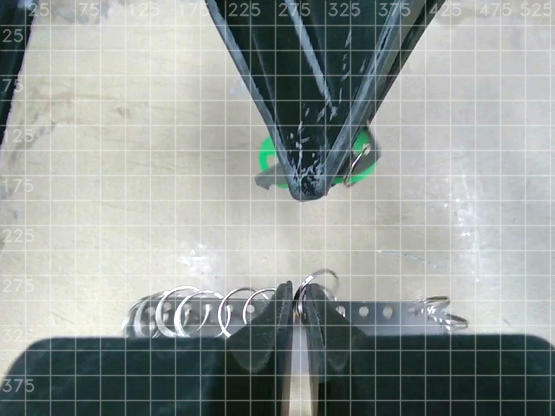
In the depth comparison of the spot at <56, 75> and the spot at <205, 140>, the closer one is the spot at <205, 140>.
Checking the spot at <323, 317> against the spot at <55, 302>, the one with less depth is the spot at <323, 317>.
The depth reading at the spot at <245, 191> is 237 millimetres.
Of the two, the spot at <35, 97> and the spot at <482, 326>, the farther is the spot at <35, 97>.
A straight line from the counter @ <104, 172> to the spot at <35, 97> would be 99 millimetres long.
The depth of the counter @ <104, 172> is 261 millimetres.
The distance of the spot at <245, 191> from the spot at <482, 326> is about 152 millimetres.
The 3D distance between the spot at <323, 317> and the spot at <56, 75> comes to 305 millimetres.
